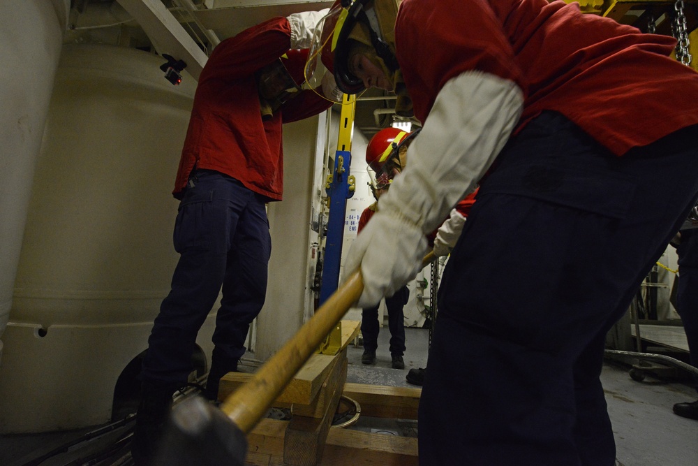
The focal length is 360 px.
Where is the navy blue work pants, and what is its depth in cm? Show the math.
Location: (202, 277)
Edge pixels: (181, 386), (237, 182)
Span in the image = √((237 - 181)² + (386 - 182)²) = 212 px
Physical span ≈ 73.2 cm
Depth = focal length × physical span / span in the image = 360 × 73.2 / 212 = 124.3 cm
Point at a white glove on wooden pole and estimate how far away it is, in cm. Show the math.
Location: (434, 178)
Edge pixels: (359, 304), (499, 77)
Span in the image = √((499 - 359)² + (304 - 77)²) = 267 px
Physical span ≈ 52.1 cm
Depth = focal length × physical span / span in the image = 360 × 52.1 / 267 = 70.2 cm
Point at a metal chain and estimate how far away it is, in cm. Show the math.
Location: (433, 298)
Edge pixels: (430, 347), (435, 260)
Span in the image = √((435 - 430)² + (347 - 260)²) = 87 px
Physical span ≈ 45.7 cm
Depth = focal length × physical span / span in the image = 360 × 45.7 / 87 = 189.1 cm
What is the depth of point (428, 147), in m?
0.713
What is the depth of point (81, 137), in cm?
139.8
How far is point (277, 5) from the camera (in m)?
1.641
